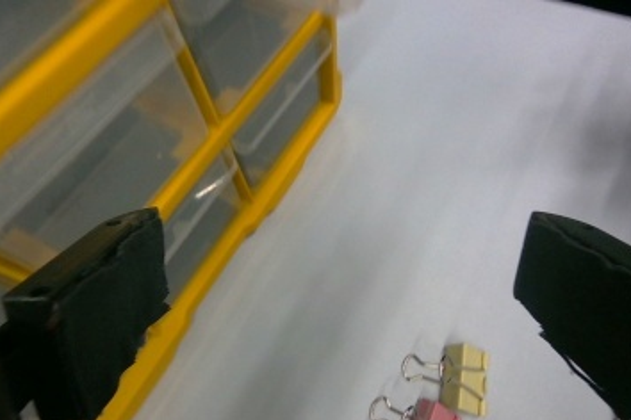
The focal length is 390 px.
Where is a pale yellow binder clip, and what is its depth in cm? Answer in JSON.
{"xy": [458, 376], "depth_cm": 25.4}
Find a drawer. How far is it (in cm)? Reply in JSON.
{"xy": [88, 168], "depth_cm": 16.4}
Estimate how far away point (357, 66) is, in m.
0.41
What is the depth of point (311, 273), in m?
0.31
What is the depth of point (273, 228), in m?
0.33
